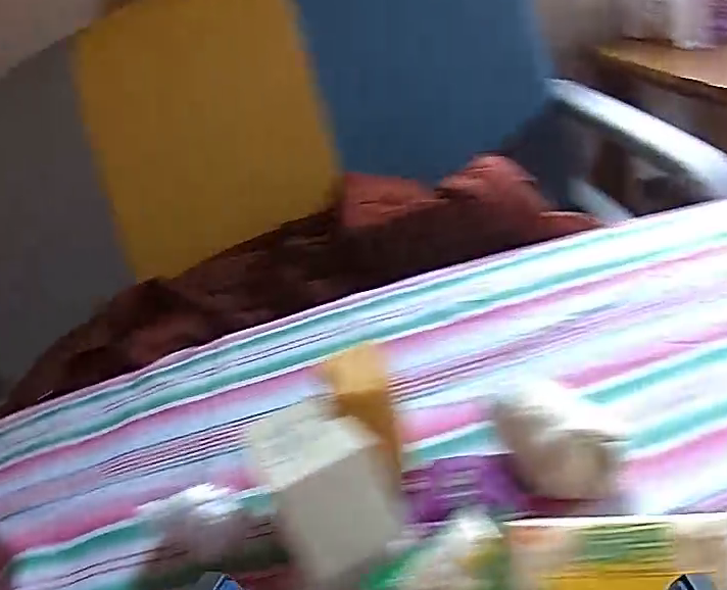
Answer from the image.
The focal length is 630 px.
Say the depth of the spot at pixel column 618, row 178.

53.4 inches

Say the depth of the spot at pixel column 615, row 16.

48.8 inches

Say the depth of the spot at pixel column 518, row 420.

12.0 inches

